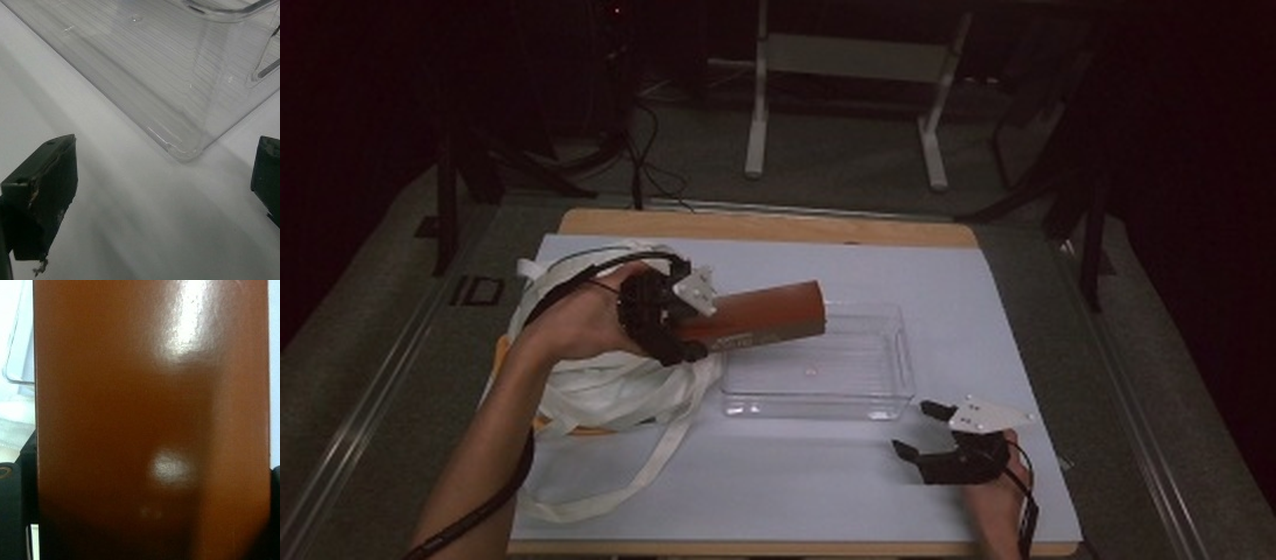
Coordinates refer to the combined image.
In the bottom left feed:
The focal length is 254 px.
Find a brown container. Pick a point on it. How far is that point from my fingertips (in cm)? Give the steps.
Where the fingertips would meet: pixel (132, 424), depth ≈ 11.2 cm
Brown container: pixel (151, 414), depth ≈ 7.0 cm
Forward = object depth - fingertip depth = 7.0 - 11.2 = -4.2 cm
Right of the fingertips ≈ 0.1 cm
Down from the fingertips ≈ -0.3 cm
Total distance = sqrt(forward^2 + right^2 + down^2) = sqrt((-4.2)^2 + 0.1^2 + (-0.3)^2) = 4.2 cm
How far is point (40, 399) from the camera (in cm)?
7.0
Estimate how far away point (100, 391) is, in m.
0.070
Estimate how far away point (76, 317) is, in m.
0.068
